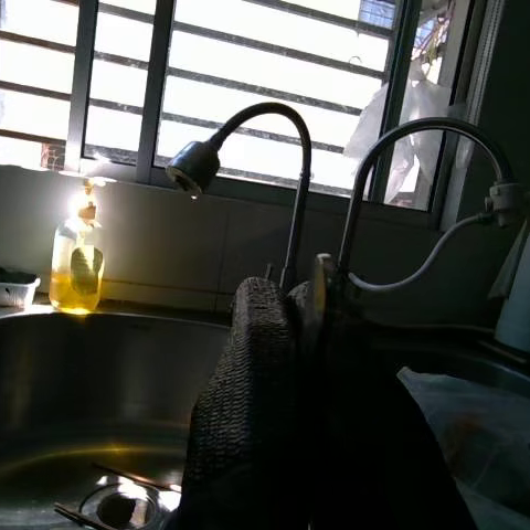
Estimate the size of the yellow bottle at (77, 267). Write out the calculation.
Actual size: about 19.5 cm
Opposite edges: (73, 313), (85, 183)
Apparent size = sqrt((85 - 73)^2 + (313 - 183)^2) = 131 px
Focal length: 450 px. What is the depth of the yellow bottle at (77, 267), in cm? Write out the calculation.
Depth = focal length * actual size / apparent size = 450 * 19.5 / 131 = 67.0 cm
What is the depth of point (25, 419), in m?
0.601
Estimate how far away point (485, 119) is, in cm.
81.2
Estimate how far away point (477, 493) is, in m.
0.418
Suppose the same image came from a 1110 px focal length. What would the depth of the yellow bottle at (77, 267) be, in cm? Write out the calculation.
Depth = focal length * actual size / apparent size = 1110 * 19.5 / 131 = 165.2 cm
